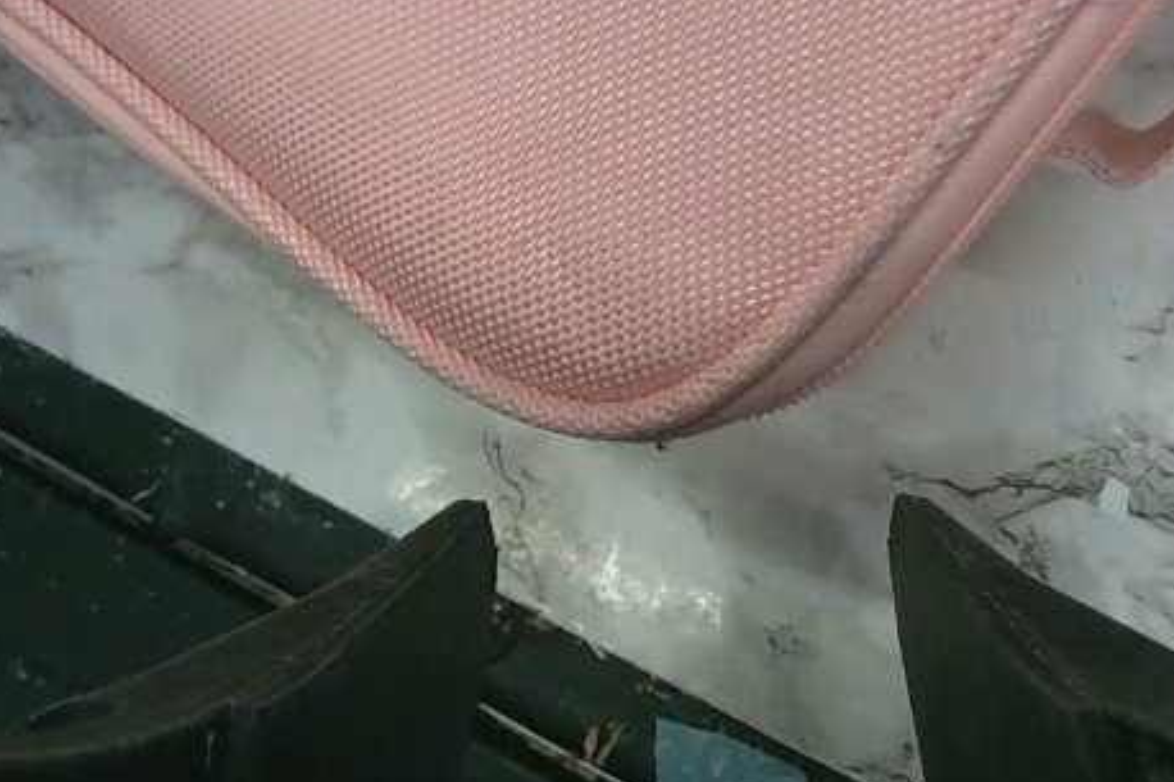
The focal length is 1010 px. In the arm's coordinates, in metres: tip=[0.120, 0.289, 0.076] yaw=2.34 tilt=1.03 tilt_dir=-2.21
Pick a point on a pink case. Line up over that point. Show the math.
Pink case: pixel (629, 80)
Where the gripper would land: (782, 525)
Gap right in the picture ~ 0.007 m (measured in the arm's xy plane; from this camera angle, the point appears left of the landing spot)
Gap up in the picture ~ 0.050 m
Picture right, in the arm's axes = (cos(yaw), sin(yaw)) = (cos(2.34), sin(2.34)) = (-0.696, 0.718)
Picture up, in the arm's axes = (-sin(yaw), cos(yaw)) = (-0.718, -0.696)
Move = gap right * picture right + gap up * picture up = 0.007 * (-0.696, 0.718) + 0.050 * (-0.718, -0.696) = (-0.041, -0.030) m
New position = tip + move = (0.120, 0.289) + (-0.041, -0.030) = (0.079, 0.259) m
Distance to move = sqrt((-0.041)**2 + (-0.030)**2) = 0.051 m
Lined up to begin with (within 0.02 m)? 0.051 >= 0.02, so no
